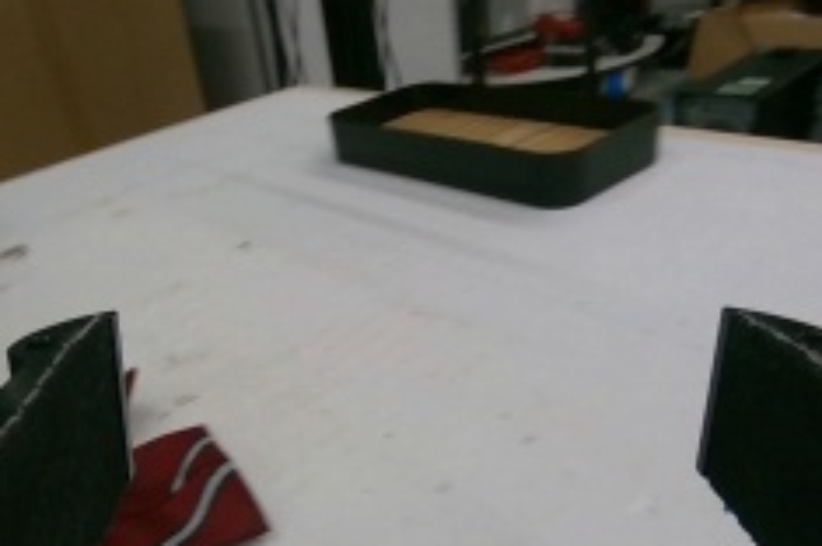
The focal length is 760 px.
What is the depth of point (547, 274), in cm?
32.8
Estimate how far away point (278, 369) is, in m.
0.298
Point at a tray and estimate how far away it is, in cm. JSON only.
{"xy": [477, 152], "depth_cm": 41.1}
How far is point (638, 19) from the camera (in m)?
3.072
